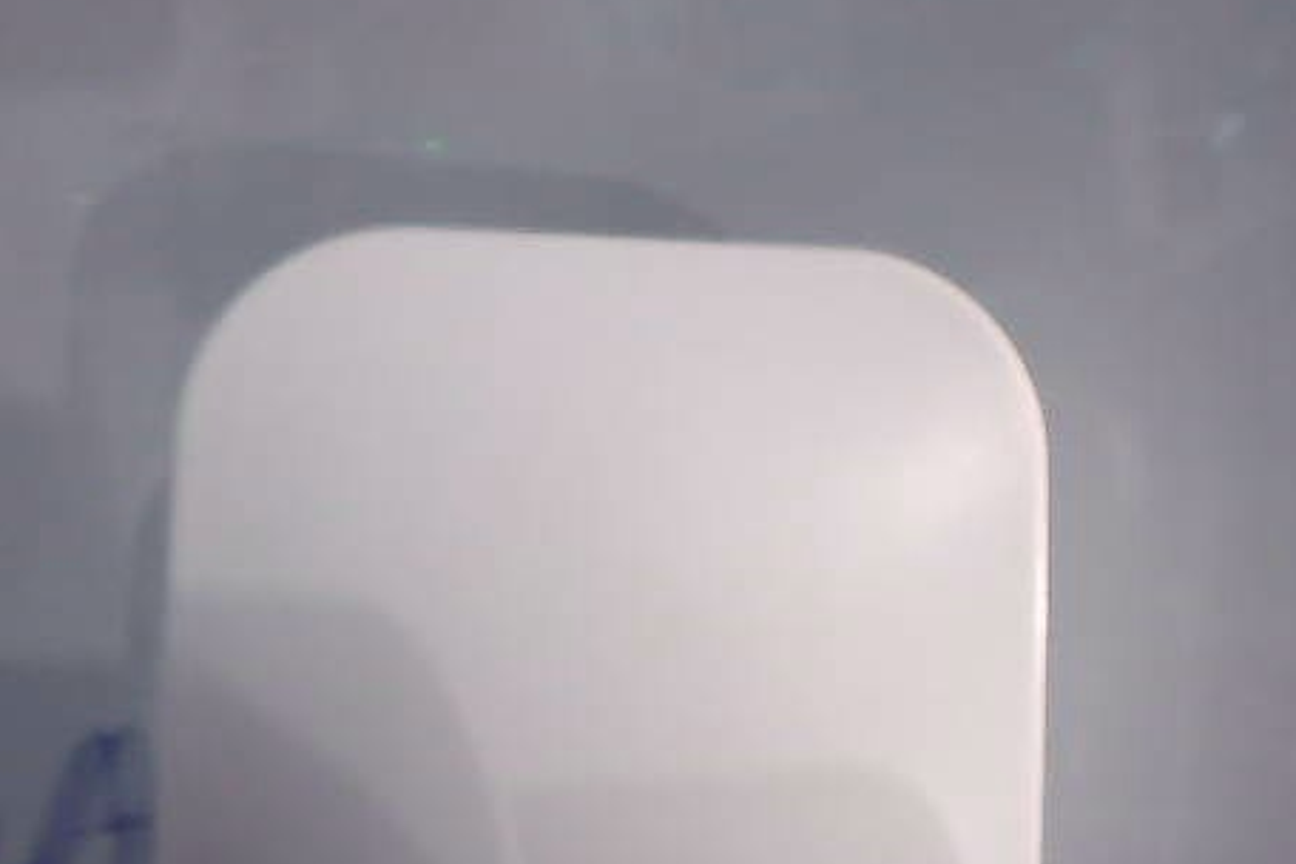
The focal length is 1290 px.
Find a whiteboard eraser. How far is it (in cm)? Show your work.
Position in the image: (603, 677)
Endpoints: (163, 691), (1041, 703)
Apparent size = √((1041 - 163)² + (703 - 691)²) = 878 px
Physical size ≈ 6.4 cm
Distance = focal length · physical size / apparent size = 1290 · 6.4 / 878 = 9.4 cm
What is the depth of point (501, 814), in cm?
9.2
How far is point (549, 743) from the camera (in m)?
0.093
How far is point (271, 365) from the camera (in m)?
0.092
